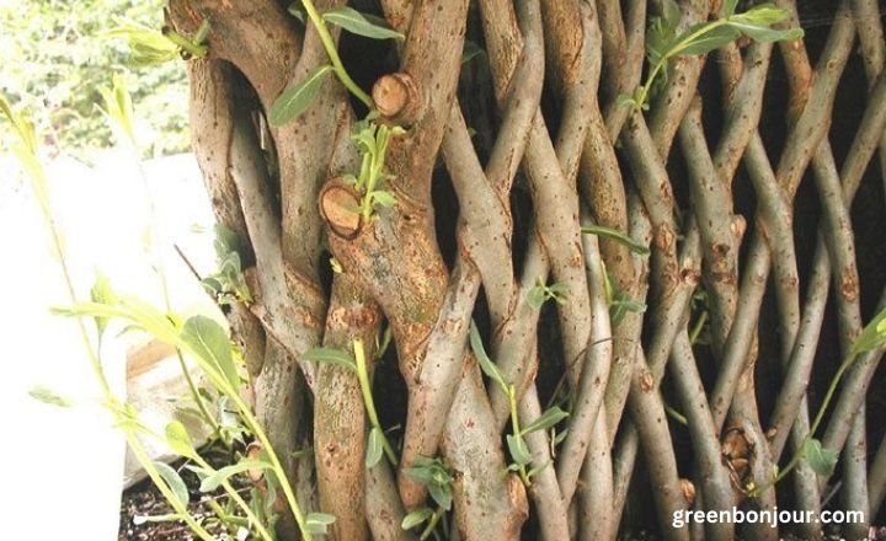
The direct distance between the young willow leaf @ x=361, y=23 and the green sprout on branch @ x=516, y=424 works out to 0.401m.
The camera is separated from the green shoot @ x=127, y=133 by 1.268m.
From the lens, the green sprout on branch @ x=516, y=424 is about 1.250m away.
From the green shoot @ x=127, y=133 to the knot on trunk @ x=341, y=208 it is 0.251m.
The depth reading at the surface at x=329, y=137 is 1.174m.
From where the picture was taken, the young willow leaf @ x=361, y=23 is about 1.092m away.
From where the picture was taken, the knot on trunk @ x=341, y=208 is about 1.154m away.
